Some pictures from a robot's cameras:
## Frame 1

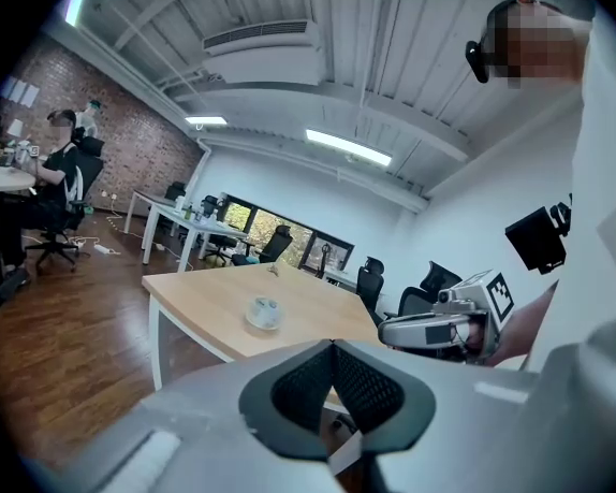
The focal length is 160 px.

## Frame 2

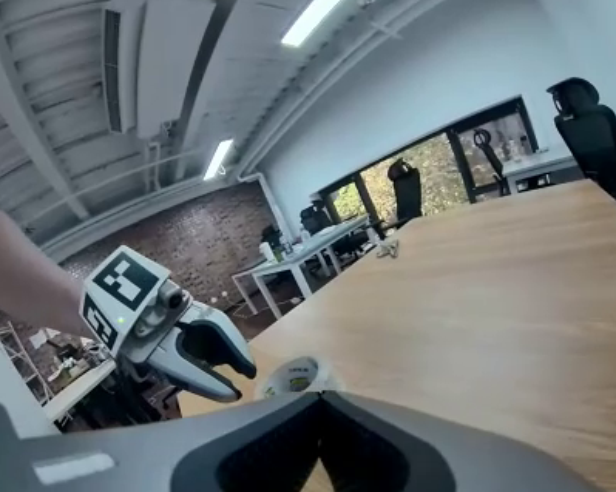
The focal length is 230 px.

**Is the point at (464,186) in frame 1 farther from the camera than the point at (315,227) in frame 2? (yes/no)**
No

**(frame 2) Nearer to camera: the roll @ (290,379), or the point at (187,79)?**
roll @ (290,379)

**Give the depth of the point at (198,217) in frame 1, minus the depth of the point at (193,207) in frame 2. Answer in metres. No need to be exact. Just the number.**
-2.6

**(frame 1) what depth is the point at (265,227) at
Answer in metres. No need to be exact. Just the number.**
3.5

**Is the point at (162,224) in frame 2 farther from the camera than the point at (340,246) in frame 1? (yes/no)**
Yes

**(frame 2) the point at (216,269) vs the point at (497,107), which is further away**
point at (216,269)

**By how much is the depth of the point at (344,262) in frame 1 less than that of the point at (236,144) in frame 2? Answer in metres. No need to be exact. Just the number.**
0.8

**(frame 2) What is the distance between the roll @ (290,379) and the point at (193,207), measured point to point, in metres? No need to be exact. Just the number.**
4.4

